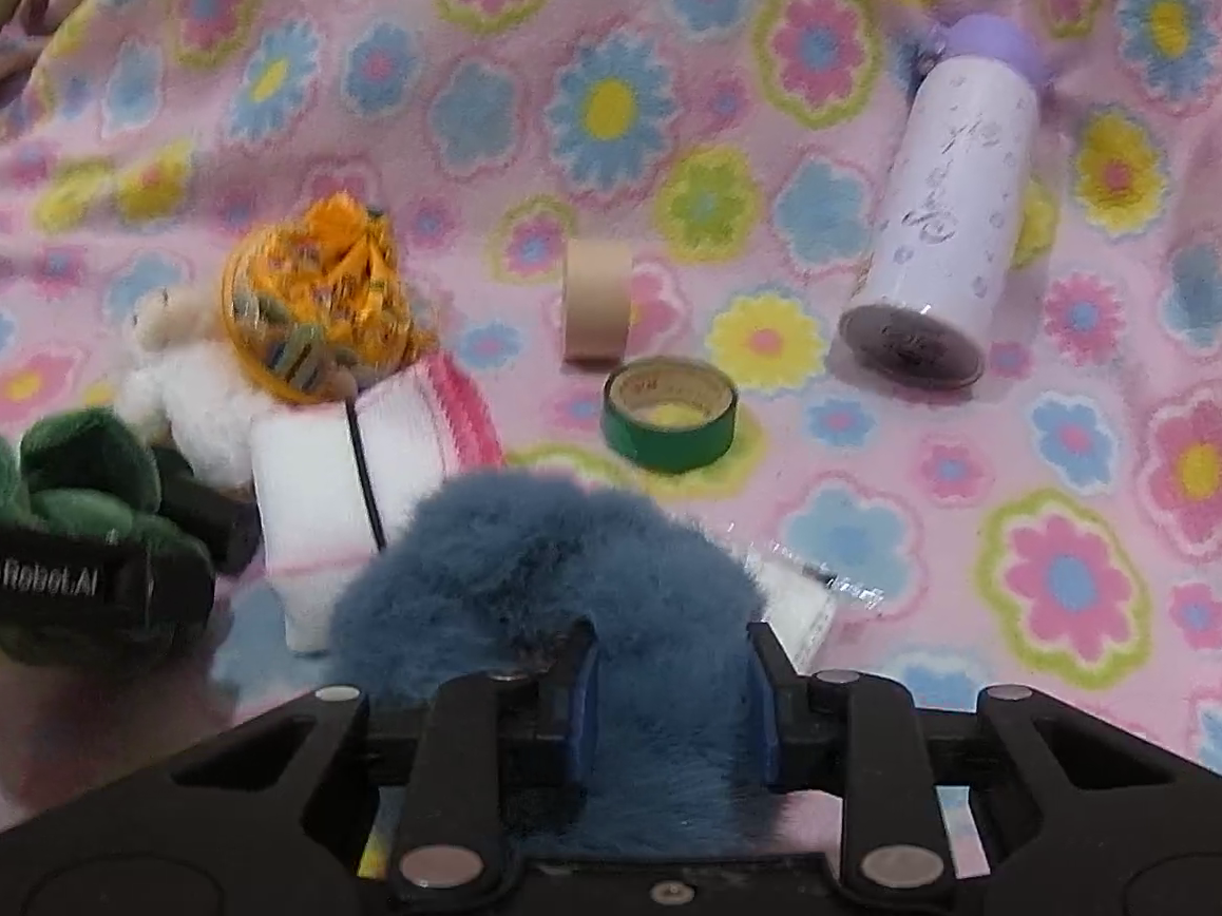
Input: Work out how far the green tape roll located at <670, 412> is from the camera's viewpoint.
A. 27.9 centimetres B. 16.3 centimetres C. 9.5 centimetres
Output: A
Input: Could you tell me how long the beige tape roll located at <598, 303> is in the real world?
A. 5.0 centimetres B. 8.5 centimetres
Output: A
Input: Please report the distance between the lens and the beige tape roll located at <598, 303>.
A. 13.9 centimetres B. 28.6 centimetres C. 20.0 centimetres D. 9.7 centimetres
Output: B
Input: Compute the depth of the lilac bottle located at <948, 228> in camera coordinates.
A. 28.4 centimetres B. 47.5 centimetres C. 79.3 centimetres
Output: A
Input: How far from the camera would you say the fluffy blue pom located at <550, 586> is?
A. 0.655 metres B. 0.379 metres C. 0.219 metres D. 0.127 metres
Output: D
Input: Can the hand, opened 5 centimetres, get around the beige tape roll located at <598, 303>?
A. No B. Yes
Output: B
